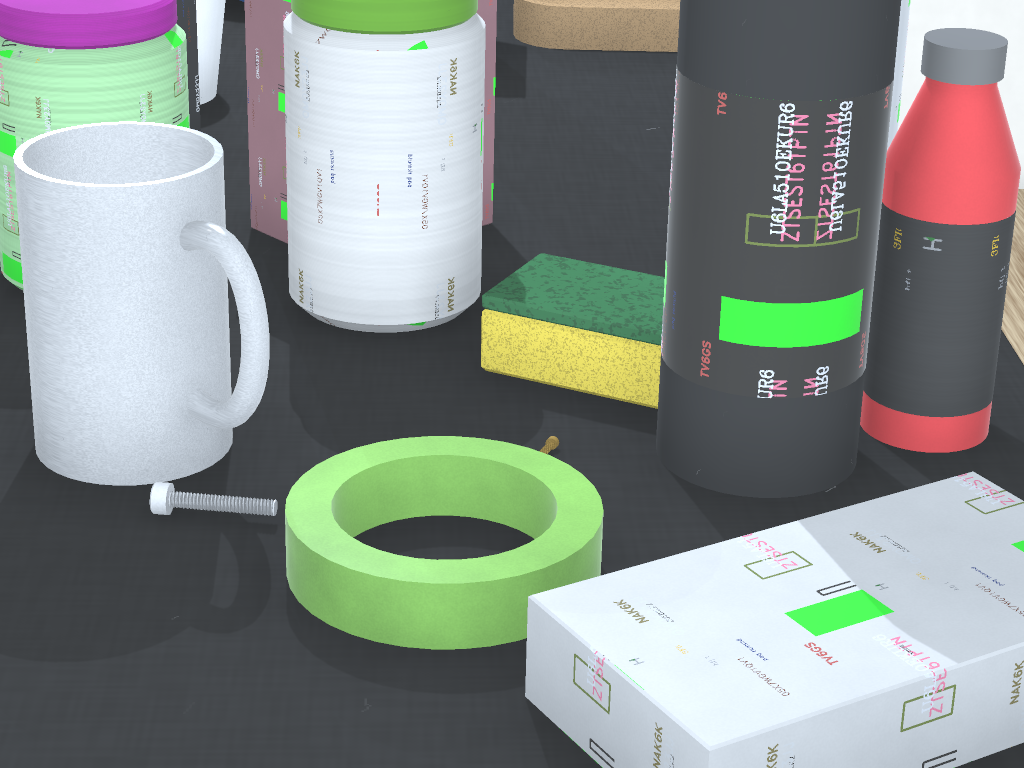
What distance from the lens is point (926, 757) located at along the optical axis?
24.83 inches

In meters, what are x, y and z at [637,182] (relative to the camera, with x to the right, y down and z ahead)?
(0.064, -0.103, 1.113)

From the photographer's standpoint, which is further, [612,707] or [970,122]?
[970,122]

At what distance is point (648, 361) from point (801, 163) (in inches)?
5.44

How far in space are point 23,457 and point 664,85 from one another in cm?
57.0

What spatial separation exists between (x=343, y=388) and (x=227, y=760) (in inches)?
10.35

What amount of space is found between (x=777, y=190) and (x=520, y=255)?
282mm

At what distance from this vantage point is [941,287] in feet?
2.643

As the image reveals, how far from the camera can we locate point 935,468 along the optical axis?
821mm

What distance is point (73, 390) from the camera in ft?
2.562

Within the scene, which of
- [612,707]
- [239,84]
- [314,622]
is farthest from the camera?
[239,84]

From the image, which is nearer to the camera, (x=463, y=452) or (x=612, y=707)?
(x=612, y=707)

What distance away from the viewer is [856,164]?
29.57 inches

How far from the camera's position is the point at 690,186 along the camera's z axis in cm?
76.6

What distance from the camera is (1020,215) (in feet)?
11.519

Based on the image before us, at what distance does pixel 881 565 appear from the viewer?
26.59 inches

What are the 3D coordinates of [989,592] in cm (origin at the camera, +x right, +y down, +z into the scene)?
(14.5, 6.3, 66.1)

